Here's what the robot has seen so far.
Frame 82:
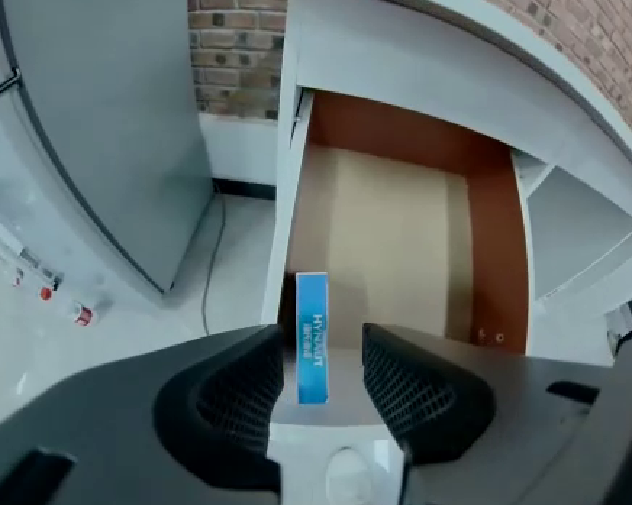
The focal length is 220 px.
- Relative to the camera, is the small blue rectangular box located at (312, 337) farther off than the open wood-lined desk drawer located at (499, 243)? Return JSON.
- {"answer": false}
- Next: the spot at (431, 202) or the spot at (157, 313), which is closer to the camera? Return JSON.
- {"answer": "spot at (431, 202)"}
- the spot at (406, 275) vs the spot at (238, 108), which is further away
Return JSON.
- {"answer": "spot at (238, 108)"}
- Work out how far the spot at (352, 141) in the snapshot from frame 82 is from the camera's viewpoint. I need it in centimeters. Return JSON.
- {"answer_cm": 29.4}
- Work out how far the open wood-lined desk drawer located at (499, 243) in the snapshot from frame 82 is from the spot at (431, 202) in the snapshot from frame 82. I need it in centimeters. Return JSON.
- {"answer_cm": 12.1}
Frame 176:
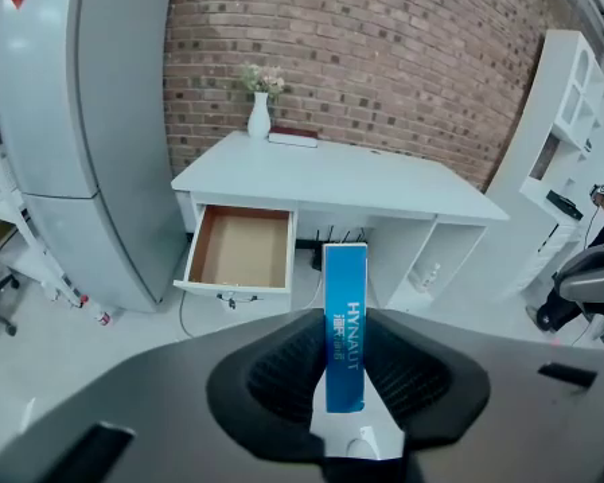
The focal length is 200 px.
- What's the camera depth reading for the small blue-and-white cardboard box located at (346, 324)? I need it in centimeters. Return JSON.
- {"answer_cm": 9.9}
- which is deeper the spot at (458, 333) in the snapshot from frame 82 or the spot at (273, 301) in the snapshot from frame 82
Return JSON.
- {"answer": "spot at (458, 333) in the snapshot from frame 82"}
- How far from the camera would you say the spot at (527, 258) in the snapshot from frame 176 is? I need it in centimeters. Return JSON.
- {"answer_cm": 87.6}
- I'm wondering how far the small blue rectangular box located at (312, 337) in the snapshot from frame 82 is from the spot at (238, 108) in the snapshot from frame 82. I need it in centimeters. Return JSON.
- {"answer_cm": 84.7}
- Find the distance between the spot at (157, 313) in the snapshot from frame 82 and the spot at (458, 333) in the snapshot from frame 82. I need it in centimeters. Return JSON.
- {"answer_cm": 86.7}
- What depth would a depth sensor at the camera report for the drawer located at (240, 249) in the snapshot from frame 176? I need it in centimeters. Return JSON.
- {"answer_cm": 75.5}
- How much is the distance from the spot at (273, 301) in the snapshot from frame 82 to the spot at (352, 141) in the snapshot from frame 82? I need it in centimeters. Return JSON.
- {"answer_cm": 25.2}
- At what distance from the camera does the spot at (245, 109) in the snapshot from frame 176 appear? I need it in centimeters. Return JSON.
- {"answer_cm": 94.7}
